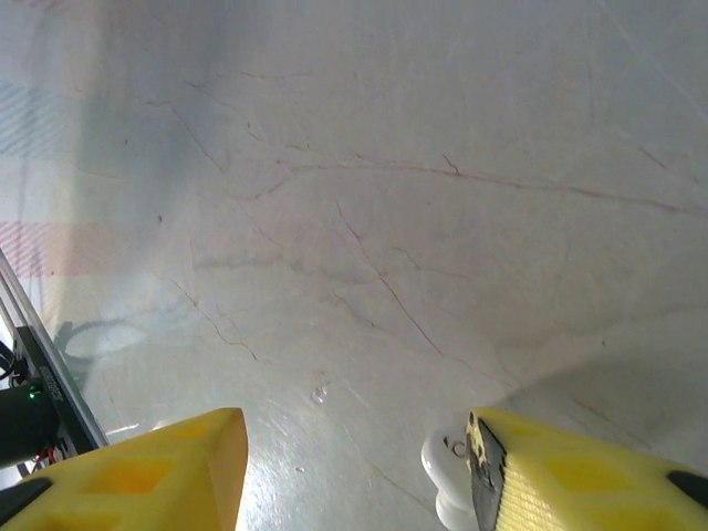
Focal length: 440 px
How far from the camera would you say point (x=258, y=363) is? Approx. 183 millimeters
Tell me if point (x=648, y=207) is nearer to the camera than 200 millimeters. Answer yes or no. Yes
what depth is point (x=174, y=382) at Approx. 233 millimeters
